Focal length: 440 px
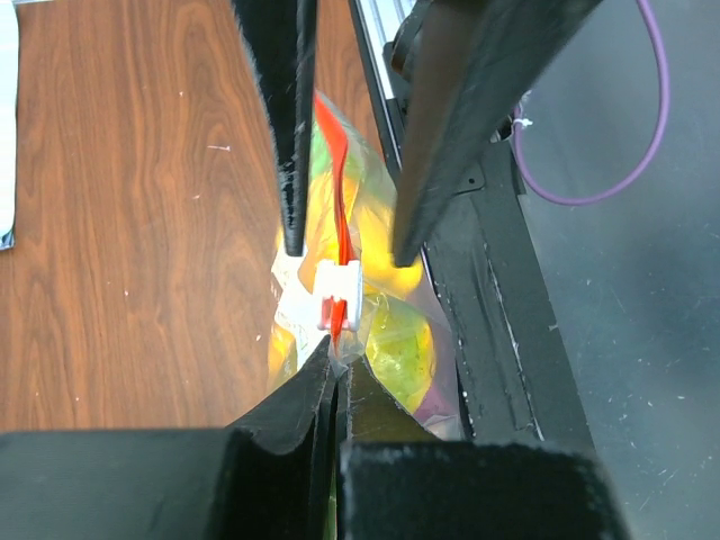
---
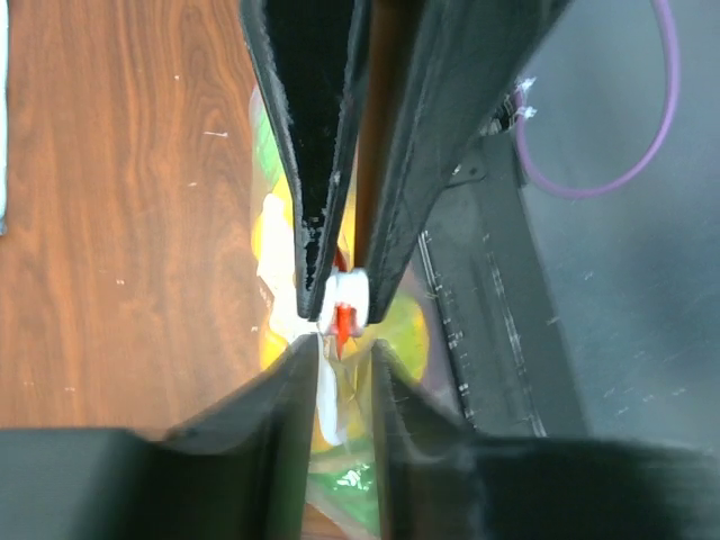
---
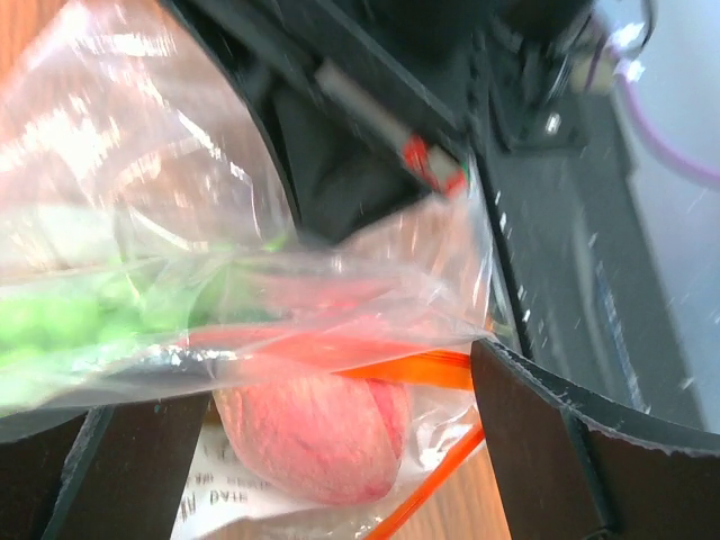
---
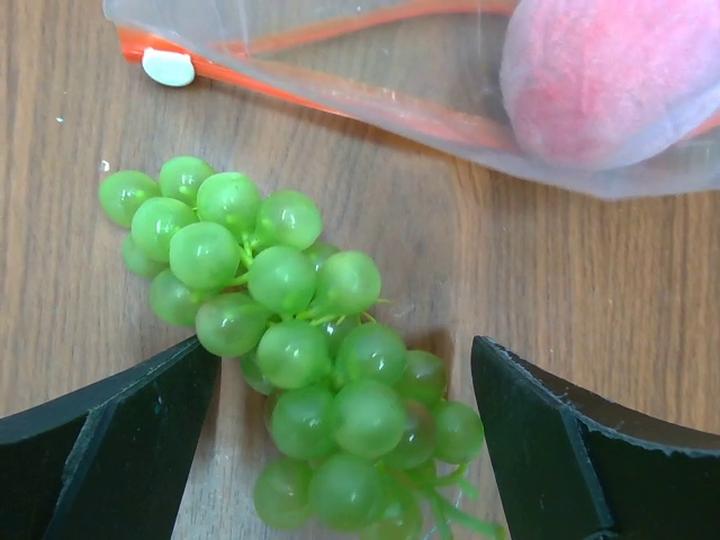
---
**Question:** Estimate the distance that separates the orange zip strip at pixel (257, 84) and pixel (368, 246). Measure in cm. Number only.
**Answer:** 7.1

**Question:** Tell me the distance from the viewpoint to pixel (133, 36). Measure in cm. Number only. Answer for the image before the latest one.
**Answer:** 21.5

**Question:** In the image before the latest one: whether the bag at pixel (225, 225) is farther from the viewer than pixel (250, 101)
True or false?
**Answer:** True

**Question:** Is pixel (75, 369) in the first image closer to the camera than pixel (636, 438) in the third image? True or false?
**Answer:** False

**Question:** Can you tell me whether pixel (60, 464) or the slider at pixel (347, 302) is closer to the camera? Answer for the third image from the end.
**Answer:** pixel (60, 464)

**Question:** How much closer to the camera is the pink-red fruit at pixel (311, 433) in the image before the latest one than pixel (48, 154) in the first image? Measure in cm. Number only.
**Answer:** 31.3

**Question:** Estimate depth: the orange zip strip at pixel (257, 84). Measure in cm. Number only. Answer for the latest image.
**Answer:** 15.8

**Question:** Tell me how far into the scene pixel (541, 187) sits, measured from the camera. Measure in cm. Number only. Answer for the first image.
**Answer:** 47.7

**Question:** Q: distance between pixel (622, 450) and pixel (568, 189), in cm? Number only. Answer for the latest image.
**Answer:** 13.8

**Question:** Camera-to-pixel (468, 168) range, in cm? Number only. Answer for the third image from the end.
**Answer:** 46.4

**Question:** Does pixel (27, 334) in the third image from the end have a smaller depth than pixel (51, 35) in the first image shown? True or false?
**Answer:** True

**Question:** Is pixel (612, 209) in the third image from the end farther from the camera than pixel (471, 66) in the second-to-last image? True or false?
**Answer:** True

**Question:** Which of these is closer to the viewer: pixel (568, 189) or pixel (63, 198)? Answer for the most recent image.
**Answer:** pixel (63, 198)

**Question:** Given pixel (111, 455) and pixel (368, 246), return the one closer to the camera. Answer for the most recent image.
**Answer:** pixel (111, 455)

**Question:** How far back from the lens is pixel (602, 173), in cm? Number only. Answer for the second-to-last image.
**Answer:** 29.5

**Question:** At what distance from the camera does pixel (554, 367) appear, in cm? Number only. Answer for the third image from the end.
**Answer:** 42.7

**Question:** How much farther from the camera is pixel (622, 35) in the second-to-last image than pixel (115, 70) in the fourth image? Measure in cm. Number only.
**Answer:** 19.4

